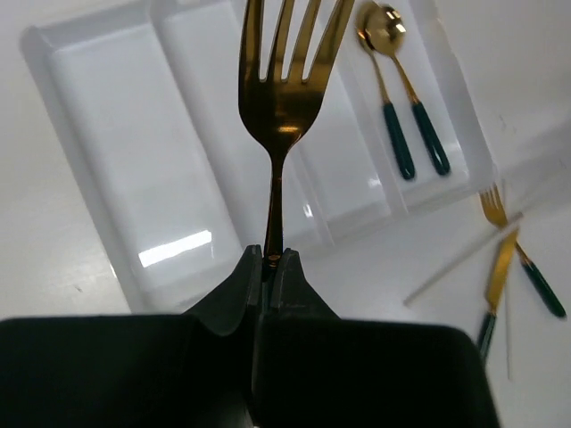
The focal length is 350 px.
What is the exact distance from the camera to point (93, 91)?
321 millimetres

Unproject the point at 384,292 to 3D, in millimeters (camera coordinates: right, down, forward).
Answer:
(106, 81, 374)

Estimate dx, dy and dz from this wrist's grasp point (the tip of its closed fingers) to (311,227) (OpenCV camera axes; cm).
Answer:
(3.2, -0.6, 20.3)

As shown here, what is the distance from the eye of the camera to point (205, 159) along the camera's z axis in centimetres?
33.6

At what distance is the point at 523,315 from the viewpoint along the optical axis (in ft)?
1.313

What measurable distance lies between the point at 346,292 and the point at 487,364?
0.190 m

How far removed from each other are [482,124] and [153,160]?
35.4cm

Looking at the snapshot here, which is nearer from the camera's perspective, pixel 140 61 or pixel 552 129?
pixel 140 61

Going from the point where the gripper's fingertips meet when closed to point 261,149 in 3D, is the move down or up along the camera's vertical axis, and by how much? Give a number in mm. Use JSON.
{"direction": "up", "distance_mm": 83}

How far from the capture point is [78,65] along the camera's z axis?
0.318 m

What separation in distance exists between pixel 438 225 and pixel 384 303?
0.104 m

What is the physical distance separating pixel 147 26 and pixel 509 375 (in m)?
0.536

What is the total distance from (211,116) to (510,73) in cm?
33.8

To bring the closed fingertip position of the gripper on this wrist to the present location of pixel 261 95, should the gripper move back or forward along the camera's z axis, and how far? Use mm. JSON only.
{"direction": "back", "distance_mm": 19}

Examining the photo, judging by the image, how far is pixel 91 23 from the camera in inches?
12.18

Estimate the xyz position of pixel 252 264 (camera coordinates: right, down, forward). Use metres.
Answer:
(-0.011, 0.016, 0.120)

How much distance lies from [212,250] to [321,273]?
0.370ft

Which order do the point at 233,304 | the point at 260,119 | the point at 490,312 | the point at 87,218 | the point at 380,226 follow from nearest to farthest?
1. the point at 233,304
2. the point at 260,119
3. the point at 87,218
4. the point at 380,226
5. the point at 490,312

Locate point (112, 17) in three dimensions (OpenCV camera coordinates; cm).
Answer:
(-15.6, -18.0, 31.2)

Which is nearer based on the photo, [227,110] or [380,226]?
[227,110]

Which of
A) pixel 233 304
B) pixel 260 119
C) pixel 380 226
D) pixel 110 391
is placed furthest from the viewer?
pixel 380 226

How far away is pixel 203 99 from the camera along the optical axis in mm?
335

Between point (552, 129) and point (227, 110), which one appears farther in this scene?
point (552, 129)

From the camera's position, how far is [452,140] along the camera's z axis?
0.376 meters

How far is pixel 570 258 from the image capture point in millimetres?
409

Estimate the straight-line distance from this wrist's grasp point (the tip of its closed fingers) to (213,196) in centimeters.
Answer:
20.3

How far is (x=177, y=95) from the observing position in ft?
1.087
